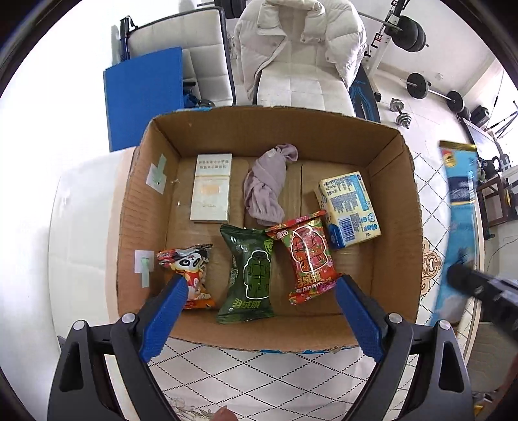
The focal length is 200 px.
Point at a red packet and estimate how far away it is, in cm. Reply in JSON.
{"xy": [307, 256], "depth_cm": 24.8}
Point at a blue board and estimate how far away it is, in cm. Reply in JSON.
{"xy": [144, 97], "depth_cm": 49.3}
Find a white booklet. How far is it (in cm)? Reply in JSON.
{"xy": [212, 187], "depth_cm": 27.9}
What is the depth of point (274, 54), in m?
0.68
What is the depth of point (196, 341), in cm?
15.5
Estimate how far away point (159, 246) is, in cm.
26.3
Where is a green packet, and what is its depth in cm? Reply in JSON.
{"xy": [249, 275], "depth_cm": 21.9}
